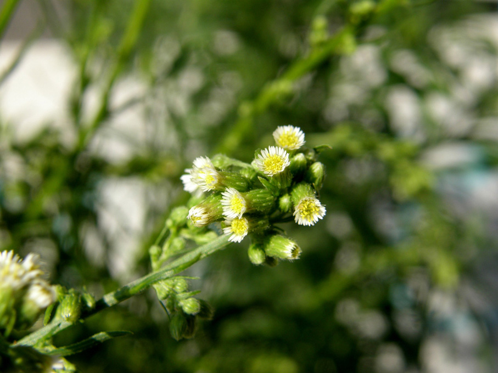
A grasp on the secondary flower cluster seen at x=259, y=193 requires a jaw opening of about two centimetres.
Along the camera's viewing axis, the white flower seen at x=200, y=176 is seven centimetres out.
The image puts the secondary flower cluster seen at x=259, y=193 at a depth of seven centimetres.
